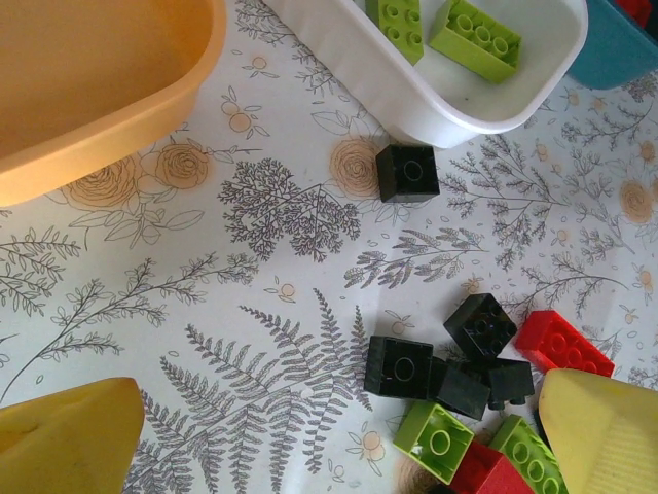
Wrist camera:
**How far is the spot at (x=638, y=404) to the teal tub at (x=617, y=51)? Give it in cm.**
Best guess: 32.3 centimetres.

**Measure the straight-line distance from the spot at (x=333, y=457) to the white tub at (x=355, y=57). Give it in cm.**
Straight line: 22.4 centimetres.

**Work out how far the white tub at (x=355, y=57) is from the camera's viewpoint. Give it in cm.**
22.4 centimetres from the camera.

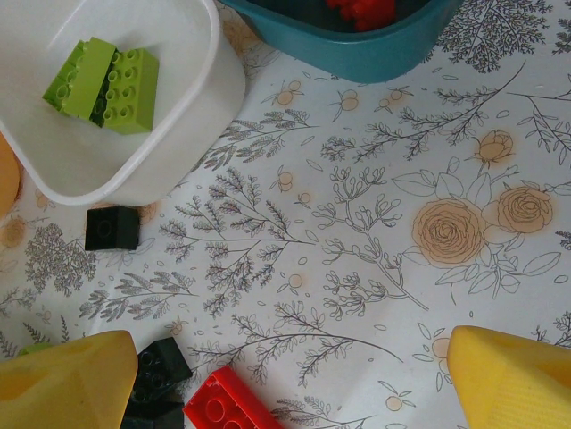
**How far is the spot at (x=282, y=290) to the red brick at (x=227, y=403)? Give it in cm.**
Best guess: 7.4 centimetres.

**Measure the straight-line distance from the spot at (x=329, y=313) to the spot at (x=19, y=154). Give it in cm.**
Straight line: 23.3 centimetres.

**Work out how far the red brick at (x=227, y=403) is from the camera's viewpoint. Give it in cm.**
20.6 centimetres from the camera.

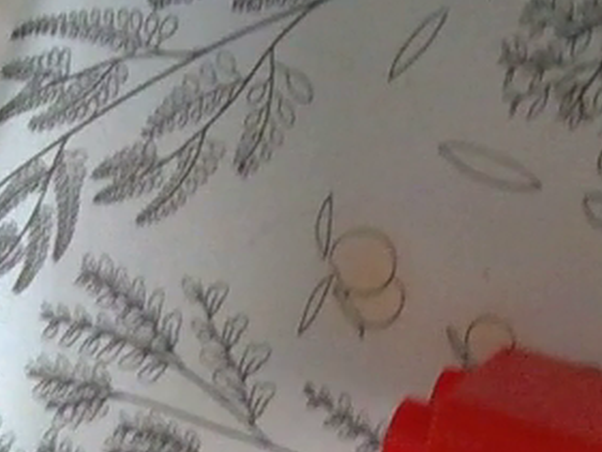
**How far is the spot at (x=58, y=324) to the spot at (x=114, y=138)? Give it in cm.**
Best guess: 3.1 centimetres.

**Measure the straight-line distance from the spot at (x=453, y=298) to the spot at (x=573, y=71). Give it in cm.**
Straight line: 3.3 centimetres.

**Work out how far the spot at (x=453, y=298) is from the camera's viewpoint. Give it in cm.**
10.9 centimetres from the camera.

